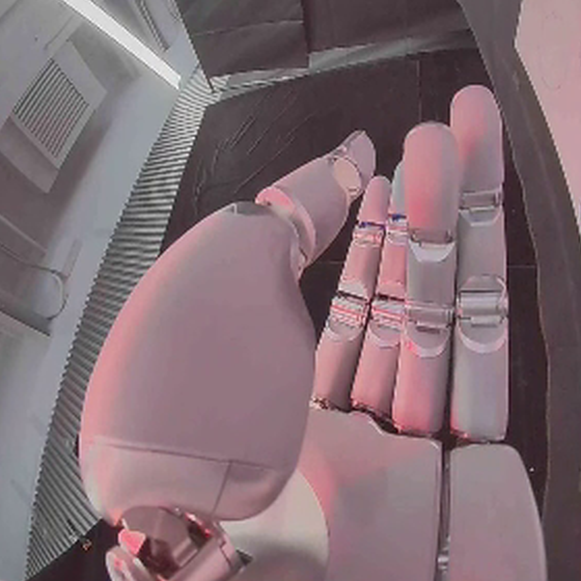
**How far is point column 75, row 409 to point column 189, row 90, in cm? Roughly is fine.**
155 cm

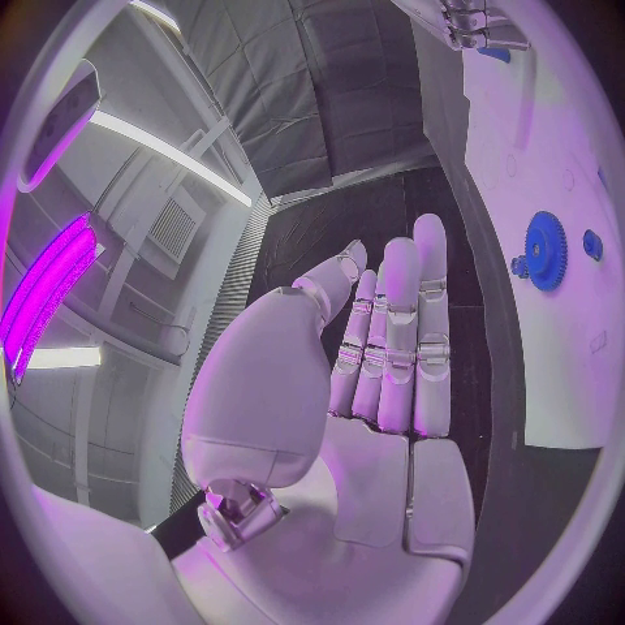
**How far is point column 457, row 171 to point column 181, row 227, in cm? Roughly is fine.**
215 cm

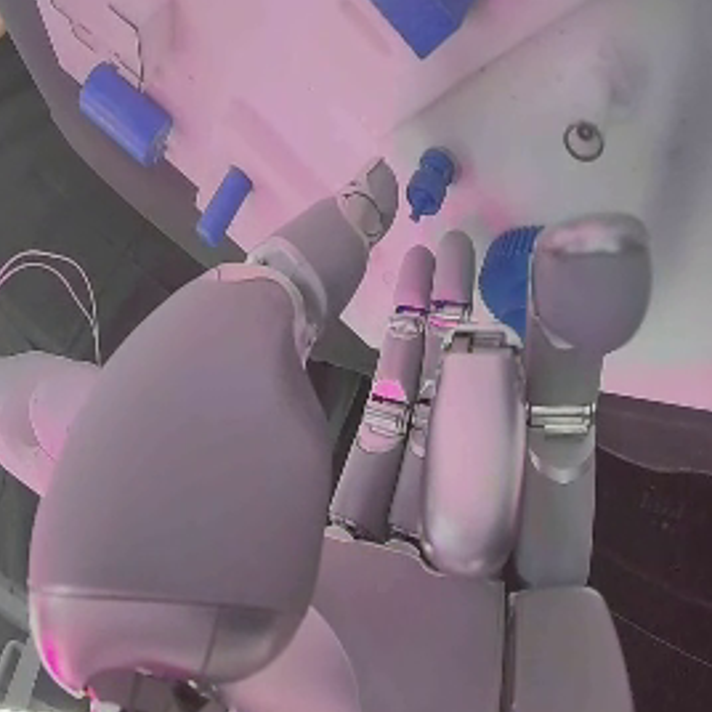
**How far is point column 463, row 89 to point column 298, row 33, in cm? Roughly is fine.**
6 cm

